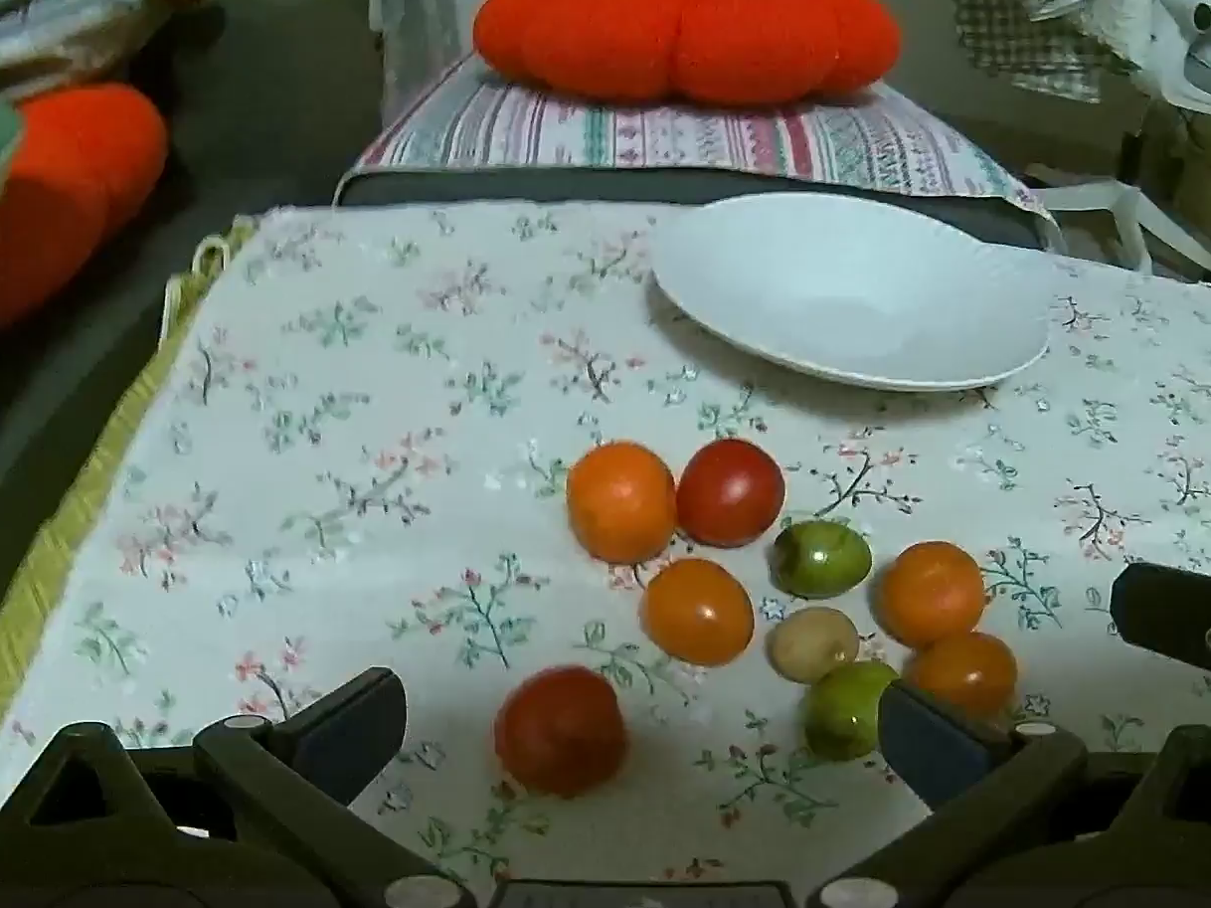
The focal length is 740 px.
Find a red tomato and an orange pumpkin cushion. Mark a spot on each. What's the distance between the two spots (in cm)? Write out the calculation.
Red tomato: at (733, 486), depth ≈ 26.6 cm
Orange pumpkin cushion: at (633, 28), depth ≈ 44.8 cm
Offset in the image plane ≈ 33.6 cm
Depth offset = 44.8 - 26.6 = 18.2 cm
Distance = √(offset in the image plane² + depth offset²) = √(33.6² + 18.2²) = 38.2 cm
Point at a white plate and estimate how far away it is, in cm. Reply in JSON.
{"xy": [838, 288], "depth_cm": 41.4}
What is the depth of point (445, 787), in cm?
20.6
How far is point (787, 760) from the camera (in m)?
0.22
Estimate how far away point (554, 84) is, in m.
0.50
